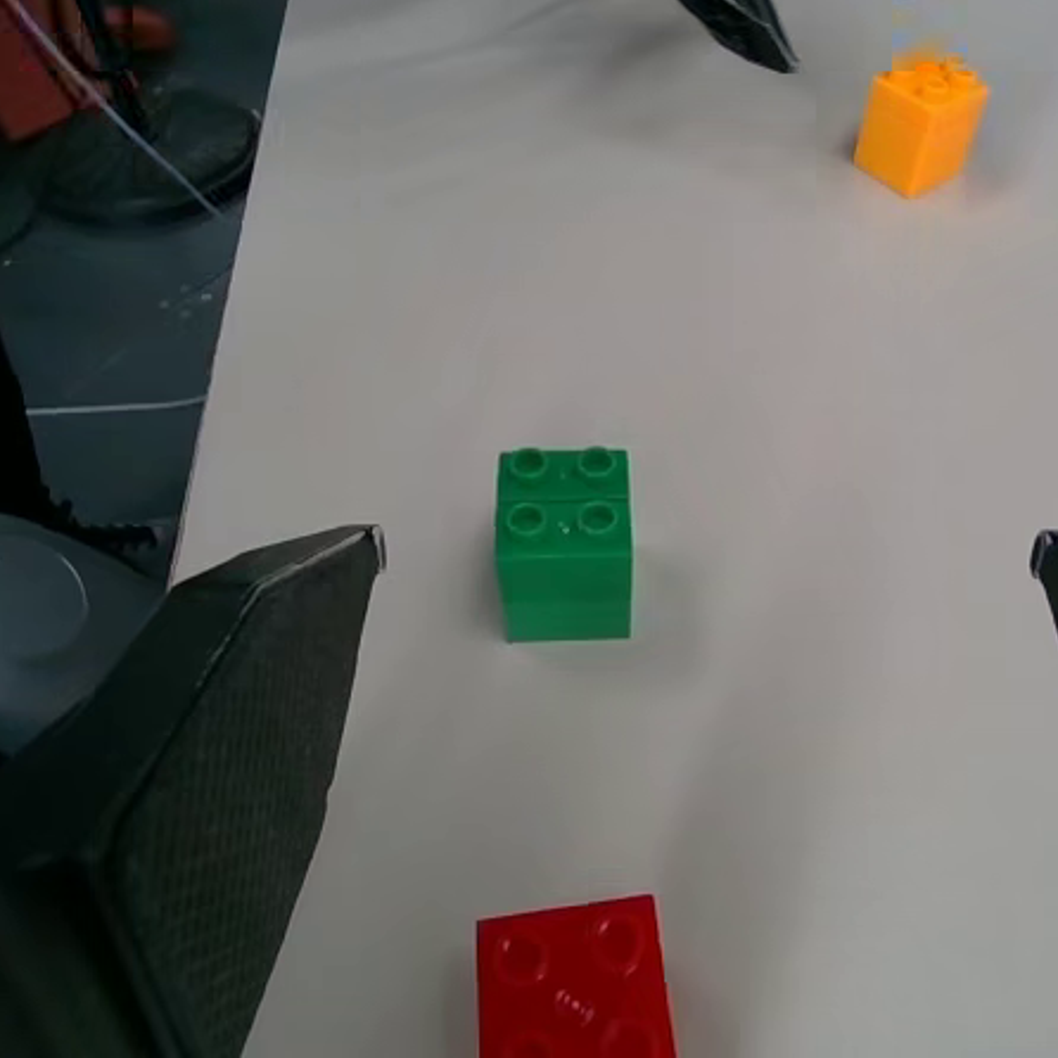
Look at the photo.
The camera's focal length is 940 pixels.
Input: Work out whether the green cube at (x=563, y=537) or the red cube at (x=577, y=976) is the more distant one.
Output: green cube
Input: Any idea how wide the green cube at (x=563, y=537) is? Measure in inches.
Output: 1.1
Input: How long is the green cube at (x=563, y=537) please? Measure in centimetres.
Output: 4.4
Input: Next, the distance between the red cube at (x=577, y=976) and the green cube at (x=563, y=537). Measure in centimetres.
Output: 8.4
